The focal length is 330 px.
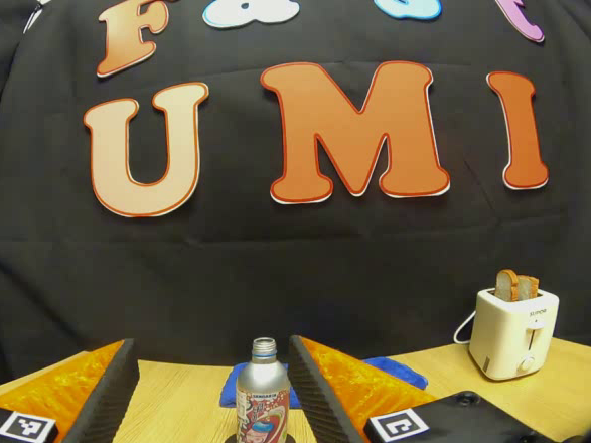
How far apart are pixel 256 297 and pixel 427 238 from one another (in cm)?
35.9

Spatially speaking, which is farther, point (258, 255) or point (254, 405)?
point (258, 255)

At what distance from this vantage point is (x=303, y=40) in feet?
2.017

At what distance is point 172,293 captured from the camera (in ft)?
1.919

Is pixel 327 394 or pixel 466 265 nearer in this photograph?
pixel 327 394

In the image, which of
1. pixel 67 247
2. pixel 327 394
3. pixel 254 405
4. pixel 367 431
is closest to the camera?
pixel 367 431

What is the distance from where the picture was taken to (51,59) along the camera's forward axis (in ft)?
1.968

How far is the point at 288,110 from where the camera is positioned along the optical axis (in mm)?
593

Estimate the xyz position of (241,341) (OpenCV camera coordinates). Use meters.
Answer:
(-0.095, 0.272, 0.594)

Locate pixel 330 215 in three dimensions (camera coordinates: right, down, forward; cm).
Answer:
(6.6, -1.1, 59.2)

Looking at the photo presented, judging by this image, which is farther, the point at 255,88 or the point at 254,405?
the point at 255,88

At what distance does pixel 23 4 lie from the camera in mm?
564

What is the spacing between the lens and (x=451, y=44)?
0.608 metres

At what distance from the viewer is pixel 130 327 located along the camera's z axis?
0.576 meters

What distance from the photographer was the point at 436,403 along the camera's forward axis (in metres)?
0.082

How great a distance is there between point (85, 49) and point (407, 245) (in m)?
0.956

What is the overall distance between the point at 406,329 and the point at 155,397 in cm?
50.4

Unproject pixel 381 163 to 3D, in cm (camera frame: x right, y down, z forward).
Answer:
(16.7, -12.0, 59.0)

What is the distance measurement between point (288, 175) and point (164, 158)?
10.03 inches

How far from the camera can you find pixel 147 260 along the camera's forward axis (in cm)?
58.3

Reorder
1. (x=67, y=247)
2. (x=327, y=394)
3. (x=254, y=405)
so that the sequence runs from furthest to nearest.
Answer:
1. (x=67, y=247)
2. (x=254, y=405)
3. (x=327, y=394)

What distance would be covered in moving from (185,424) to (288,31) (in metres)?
0.889

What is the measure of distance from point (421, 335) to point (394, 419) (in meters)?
0.637
